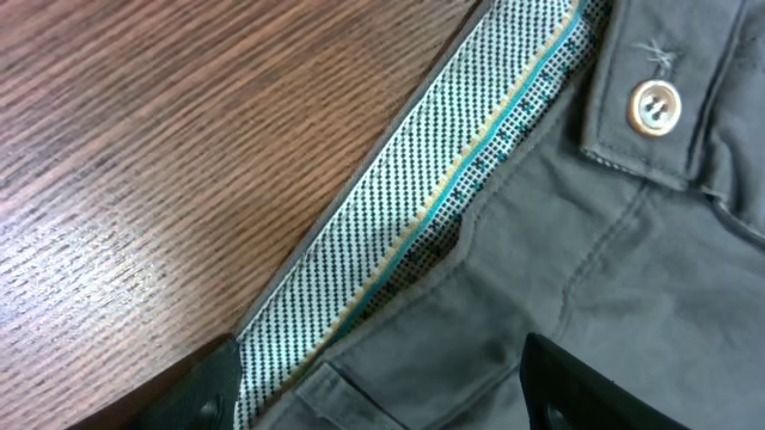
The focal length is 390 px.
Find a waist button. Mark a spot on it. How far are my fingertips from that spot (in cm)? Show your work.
Where the fingertips would meet: pixel (378, 352), depth ≈ 9.5 cm
Waist button: pixel (652, 106), depth ≈ 10.7 cm
Ahead = object depth - fingertip depth = 10.7 - 9.5 = 1.2 cm
Right of the fingertips ≈ 7.6 cm
Down from the fingertips ≈ -6.4 cm
Straight-line distance = √(ahead² + right² + down²) = √(1.2² + 7.6² + (-6.4)²) = 10.0 cm
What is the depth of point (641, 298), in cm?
11.9
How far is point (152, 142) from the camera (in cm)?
8.9
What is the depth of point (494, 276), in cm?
10.7
